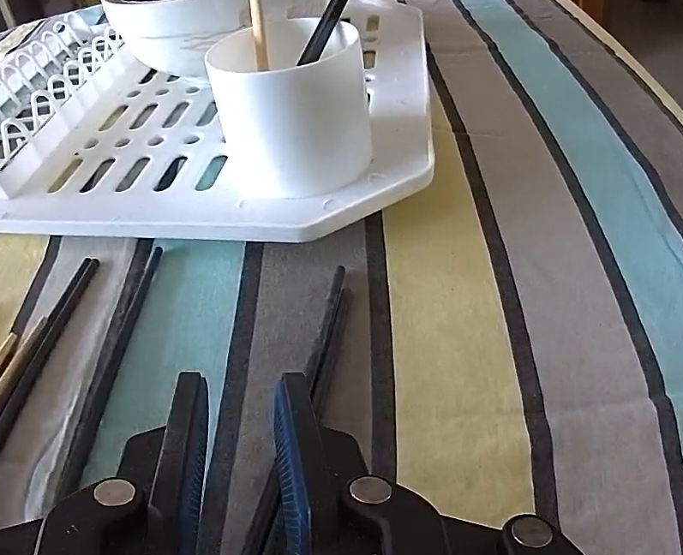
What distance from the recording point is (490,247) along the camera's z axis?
0.718 ft

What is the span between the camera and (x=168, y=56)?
0.923 ft

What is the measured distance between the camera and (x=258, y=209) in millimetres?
221

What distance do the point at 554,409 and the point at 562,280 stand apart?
0.195 ft

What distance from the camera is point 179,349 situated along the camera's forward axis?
189 millimetres

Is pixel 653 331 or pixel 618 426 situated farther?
pixel 653 331

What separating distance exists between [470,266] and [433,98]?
137 millimetres

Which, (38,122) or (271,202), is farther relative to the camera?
(38,122)

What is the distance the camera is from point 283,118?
0.657 feet

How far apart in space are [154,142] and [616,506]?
287mm

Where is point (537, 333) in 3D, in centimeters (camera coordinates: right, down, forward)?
(7.4, 2.1, 18.8)

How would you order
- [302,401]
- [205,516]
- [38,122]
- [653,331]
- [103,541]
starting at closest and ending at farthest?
[103,541] < [302,401] < [205,516] < [653,331] < [38,122]

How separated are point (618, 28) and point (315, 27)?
258.1 centimetres

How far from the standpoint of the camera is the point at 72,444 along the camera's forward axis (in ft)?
0.529

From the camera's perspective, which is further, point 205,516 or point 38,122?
point 38,122

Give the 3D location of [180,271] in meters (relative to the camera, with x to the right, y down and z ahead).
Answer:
(-0.068, -0.003, 0.217)

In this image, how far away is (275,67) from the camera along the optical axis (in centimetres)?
23.7

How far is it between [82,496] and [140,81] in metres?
0.343

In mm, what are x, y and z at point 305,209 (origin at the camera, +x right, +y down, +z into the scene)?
(-15, -28, 219)

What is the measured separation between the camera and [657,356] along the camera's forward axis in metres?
0.176

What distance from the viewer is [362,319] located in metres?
0.197

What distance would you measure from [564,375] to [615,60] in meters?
0.286

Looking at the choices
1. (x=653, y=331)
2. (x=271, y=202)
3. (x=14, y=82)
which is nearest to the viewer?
(x=653, y=331)
